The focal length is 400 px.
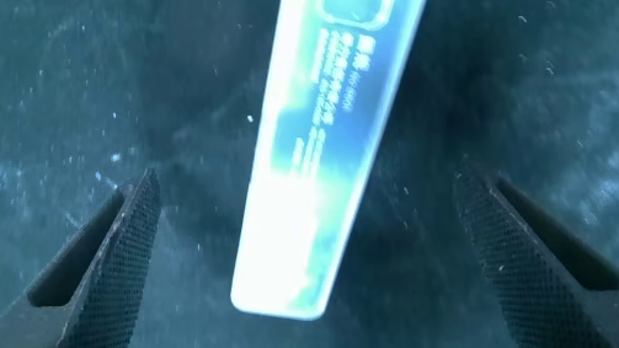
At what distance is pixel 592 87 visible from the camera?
129 millimetres

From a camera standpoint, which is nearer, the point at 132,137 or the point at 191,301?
the point at 132,137

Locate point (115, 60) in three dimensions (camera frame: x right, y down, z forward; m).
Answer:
(-0.056, -0.033, 0.110)

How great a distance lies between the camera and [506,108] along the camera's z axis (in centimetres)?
12.9

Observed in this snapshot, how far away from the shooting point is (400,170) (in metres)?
0.135

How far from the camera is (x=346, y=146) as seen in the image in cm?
11.4

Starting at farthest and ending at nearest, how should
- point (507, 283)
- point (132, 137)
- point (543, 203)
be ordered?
point (543, 203) → point (132, 137) → point (507, 283)

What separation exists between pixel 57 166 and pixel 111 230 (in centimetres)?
5.2

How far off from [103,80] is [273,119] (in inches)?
2.05

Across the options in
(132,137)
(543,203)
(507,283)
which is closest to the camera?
(507,283)

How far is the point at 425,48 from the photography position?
0.118 meters

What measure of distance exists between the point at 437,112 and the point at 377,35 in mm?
37

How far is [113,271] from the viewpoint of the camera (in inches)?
3.29

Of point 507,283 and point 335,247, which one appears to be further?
point 335,247

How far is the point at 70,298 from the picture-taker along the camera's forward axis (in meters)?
0.072

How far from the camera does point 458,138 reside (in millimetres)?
132

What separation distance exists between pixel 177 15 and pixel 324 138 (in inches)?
2.06

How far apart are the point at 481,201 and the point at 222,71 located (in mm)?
80

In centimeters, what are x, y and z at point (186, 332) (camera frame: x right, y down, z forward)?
(-5.1, 6.6, 15.9)

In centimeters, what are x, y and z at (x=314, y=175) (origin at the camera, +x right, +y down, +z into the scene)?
(0.1, 0.0, 11.7)

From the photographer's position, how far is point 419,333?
0.559 ft

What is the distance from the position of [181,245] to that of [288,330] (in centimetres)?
5.9

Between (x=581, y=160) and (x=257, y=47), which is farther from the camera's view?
(x=581, y=160)
